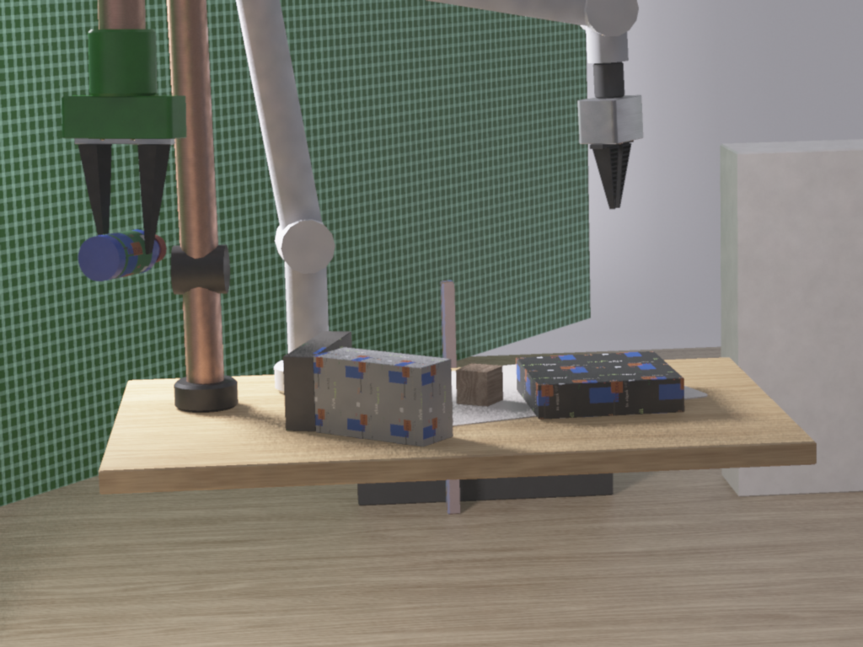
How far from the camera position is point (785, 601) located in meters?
4.85

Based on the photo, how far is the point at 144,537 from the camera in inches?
215.91

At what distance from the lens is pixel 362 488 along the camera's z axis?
571.4cm

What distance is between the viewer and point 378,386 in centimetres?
274.6

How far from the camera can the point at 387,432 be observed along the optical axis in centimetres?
275.0

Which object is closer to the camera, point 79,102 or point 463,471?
point 79,102

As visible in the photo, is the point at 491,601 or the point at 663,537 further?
the point at 663,537

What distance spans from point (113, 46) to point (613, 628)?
2.62 meters

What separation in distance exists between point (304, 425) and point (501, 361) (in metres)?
4.70

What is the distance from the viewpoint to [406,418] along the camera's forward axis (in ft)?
8.96

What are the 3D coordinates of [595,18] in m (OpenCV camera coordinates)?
(0.214, -0.398, 3.012)

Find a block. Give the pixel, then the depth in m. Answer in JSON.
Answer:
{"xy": [479, 384], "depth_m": 2.926}

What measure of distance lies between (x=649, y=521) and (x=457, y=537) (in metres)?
0.47

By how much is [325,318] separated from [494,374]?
0.831 ft

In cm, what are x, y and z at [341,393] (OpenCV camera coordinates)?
(-10.8, 8.4, 278.1)

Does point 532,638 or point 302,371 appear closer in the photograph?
point 302,371

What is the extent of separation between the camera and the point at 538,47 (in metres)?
7.81

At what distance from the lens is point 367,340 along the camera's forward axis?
23.313 ft
